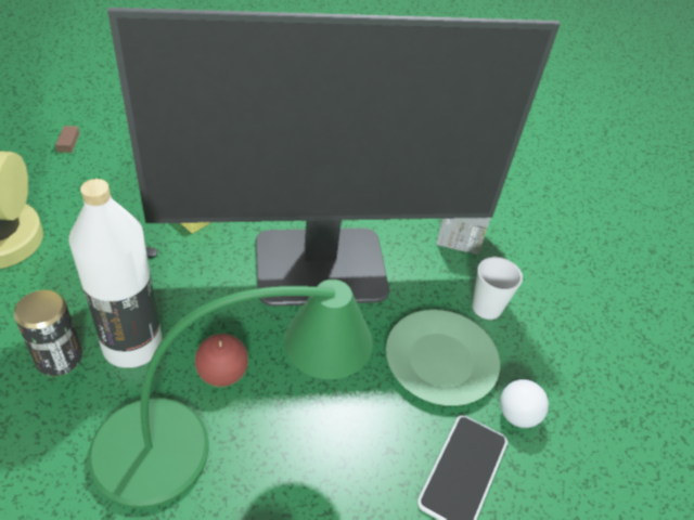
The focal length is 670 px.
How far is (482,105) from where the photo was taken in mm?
934

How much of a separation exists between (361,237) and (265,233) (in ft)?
0.564

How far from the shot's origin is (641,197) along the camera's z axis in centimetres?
136.3

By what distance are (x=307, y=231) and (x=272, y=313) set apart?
0.145 meters

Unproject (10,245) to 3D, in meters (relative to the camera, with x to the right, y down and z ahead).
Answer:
(-0.542, -0.024, 1.072)

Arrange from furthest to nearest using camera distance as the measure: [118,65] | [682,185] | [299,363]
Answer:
[682,185], [118,65], [299,363]

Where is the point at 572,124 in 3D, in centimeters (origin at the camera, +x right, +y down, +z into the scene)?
(51.3, -31.0, 152.1)

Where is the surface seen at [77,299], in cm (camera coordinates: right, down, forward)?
(-42.6, 6.3, 105.5)

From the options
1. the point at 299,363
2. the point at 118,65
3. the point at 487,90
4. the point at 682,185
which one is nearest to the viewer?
the point at 299,363

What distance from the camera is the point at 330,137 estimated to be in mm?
943

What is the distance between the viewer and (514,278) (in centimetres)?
108.0

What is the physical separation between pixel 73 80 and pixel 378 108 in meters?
0.856

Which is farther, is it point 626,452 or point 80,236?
point 626,452

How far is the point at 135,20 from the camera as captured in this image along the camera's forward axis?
783mm

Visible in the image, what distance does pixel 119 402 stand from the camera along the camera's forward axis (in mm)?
940

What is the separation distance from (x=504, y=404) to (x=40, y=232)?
801mm

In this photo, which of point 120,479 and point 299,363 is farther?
point 120,479

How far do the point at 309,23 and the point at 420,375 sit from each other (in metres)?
0.530

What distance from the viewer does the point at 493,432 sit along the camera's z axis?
95.4 cm

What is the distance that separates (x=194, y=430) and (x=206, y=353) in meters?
0.105

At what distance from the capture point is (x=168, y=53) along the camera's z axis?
2.689 ft

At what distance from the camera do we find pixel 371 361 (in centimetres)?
102.8
